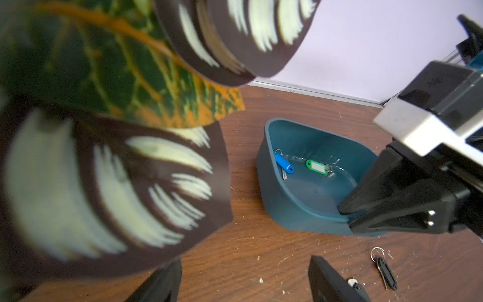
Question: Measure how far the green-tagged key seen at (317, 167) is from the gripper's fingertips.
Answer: 0.290 m.

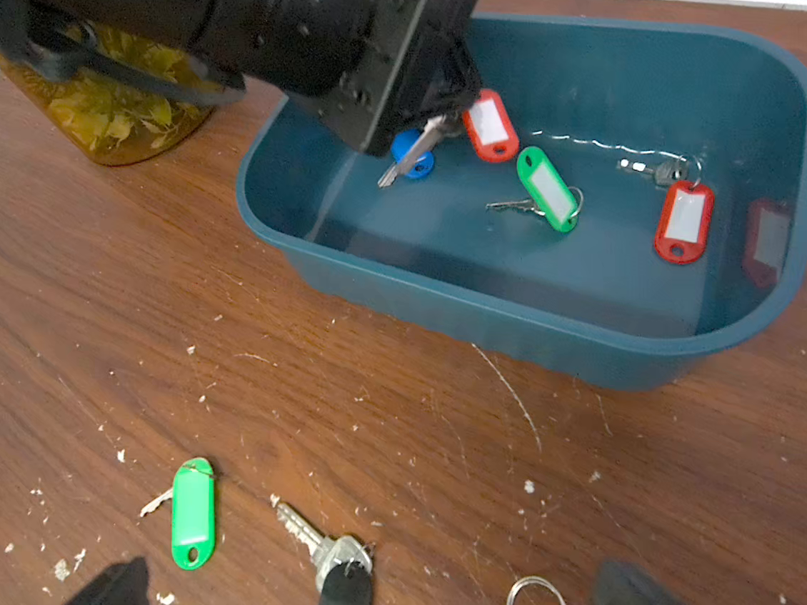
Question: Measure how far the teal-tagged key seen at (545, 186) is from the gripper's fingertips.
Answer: 0.231 m.

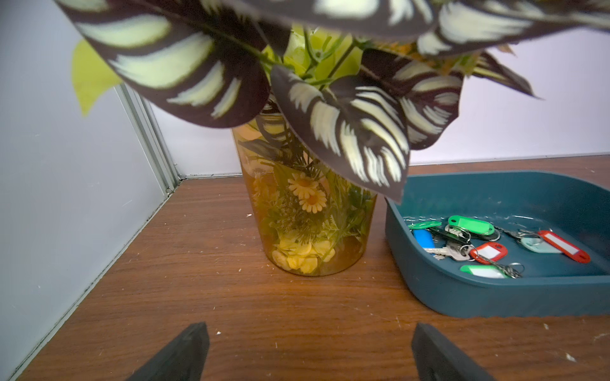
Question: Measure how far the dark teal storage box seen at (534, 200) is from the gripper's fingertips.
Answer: 0.403 m.

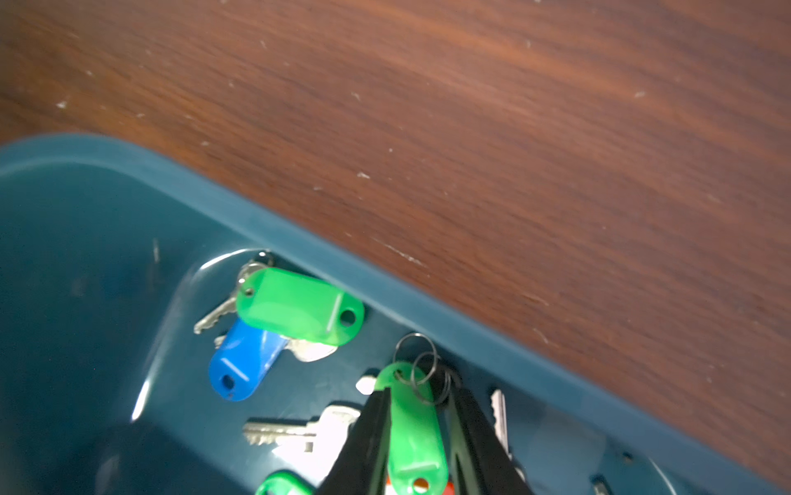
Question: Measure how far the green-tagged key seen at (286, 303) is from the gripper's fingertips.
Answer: 0.058 m.

